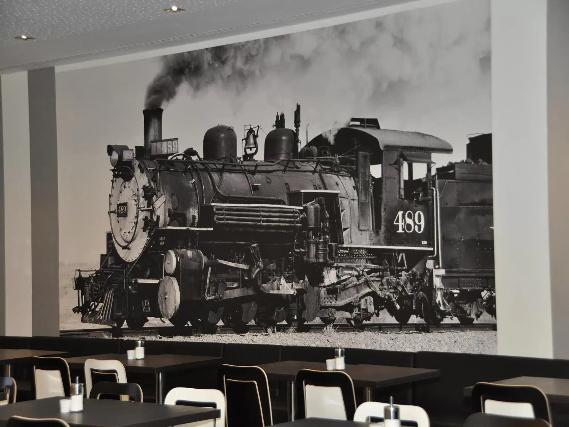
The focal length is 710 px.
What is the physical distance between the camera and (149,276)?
706 cm

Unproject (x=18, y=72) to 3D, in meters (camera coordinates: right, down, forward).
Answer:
(-2.94, -1.56, 7.91)

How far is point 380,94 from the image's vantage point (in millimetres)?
6023

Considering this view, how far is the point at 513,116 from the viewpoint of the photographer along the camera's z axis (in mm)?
5336

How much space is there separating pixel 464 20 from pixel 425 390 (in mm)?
2880

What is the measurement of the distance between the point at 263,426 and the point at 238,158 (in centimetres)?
282

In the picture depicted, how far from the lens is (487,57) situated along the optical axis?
551cm

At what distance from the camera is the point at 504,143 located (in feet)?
17.6

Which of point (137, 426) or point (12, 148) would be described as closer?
point (137, 426)

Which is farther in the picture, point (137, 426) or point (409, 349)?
point (409, 349)

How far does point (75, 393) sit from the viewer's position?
11.8 feet

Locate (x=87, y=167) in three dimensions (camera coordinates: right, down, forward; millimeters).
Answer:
(-2083, -483, 7543)

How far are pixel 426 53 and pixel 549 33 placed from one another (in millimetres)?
999

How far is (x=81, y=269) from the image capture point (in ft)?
24.6

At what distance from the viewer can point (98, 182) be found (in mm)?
7477

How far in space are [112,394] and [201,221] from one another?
2294 millimetres

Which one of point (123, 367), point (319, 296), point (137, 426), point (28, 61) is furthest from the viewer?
point (28, 61)

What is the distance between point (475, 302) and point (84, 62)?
480cm

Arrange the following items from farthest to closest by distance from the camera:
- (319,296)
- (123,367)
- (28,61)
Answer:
(28,61) → (319,296) → (123,367)

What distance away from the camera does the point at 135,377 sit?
22.2 ft

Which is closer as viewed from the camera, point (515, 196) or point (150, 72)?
point (515, 196)

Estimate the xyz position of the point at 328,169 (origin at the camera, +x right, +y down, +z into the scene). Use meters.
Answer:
(0.39, -0.39, 6.26)

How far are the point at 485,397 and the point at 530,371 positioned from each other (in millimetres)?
1243
